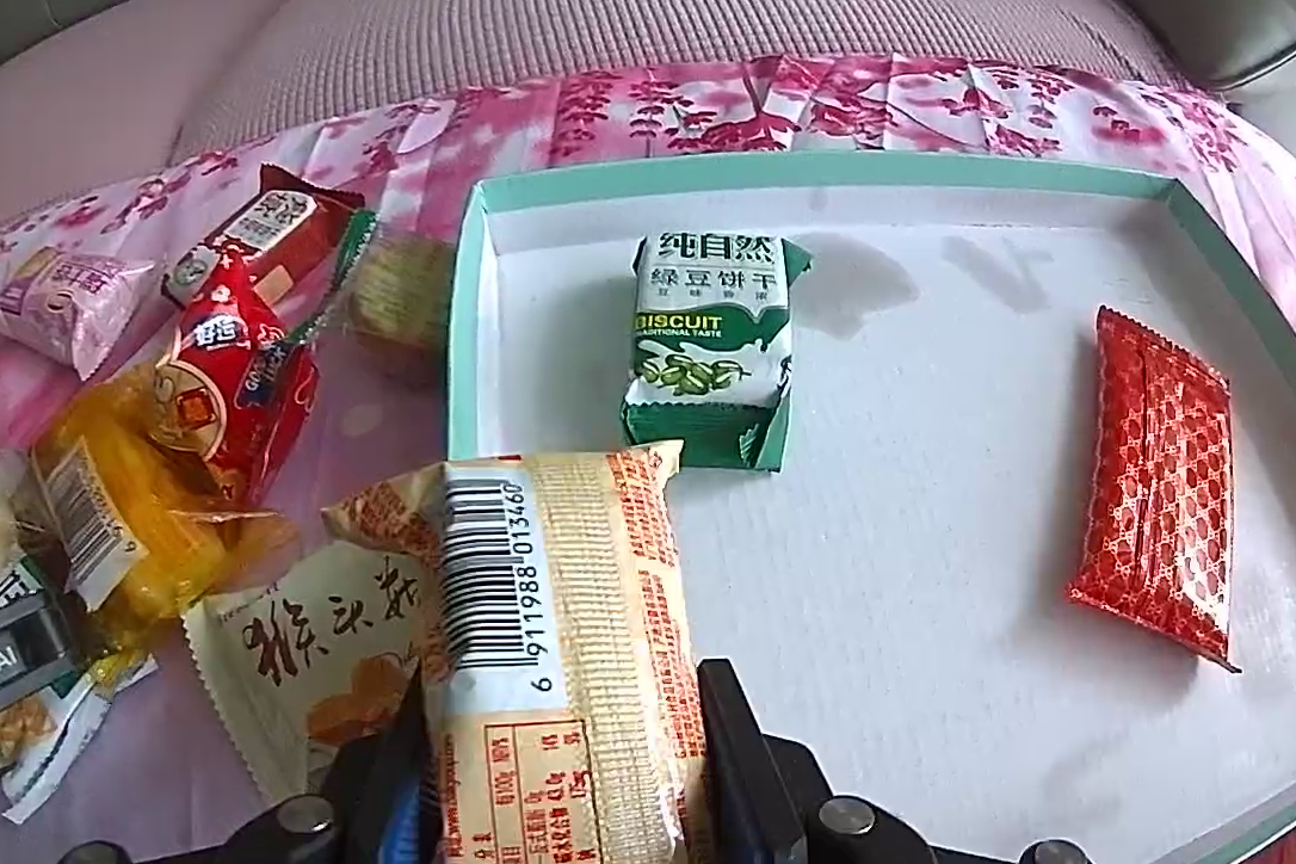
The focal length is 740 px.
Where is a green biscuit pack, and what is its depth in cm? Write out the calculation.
Pixel: (707, 349)
Edge pixels: (632, 340), (792, 357)
Apparent span = sqrt((792 - 632)**2 + (357 - 340)**2) = 161 px
Actual span ~ 4.0 cm
Distance = focal length * actual span / apparent span = 740 * 4.0 / 161 = 18.4 cm
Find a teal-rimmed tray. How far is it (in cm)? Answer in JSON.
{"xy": [462, 310], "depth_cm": 19.2}
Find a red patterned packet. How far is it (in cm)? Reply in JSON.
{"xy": [1156, 491], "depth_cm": 15.7}
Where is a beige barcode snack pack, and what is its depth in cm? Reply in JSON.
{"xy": [553, 695], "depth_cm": 9.0}
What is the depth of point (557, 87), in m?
0.33
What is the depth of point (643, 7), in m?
0.37
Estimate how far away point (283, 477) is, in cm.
22.0
